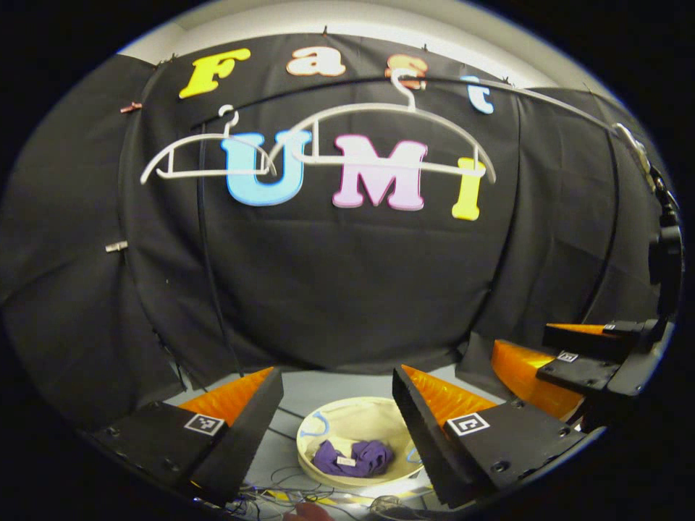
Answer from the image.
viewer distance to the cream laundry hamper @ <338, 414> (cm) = 58
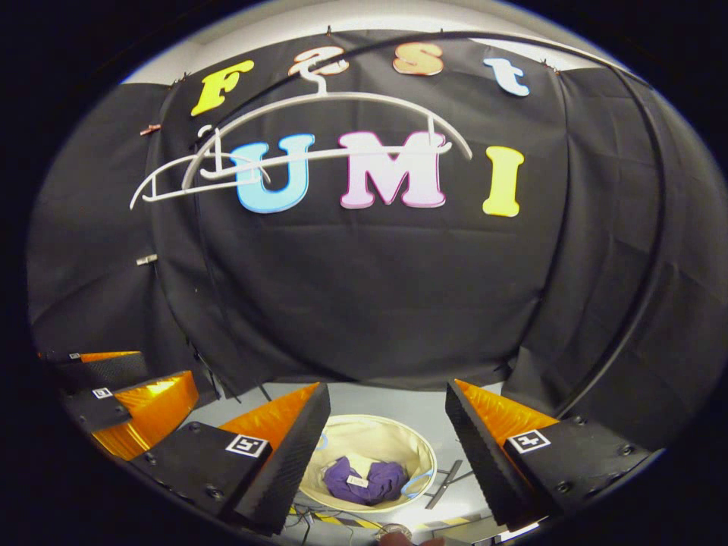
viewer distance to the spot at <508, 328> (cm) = 98
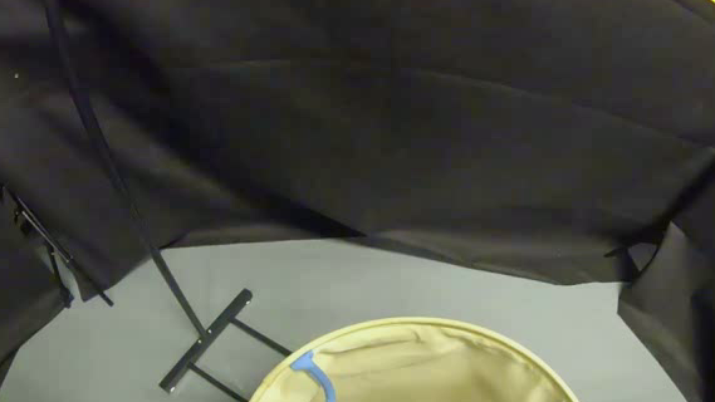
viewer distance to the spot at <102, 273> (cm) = 92
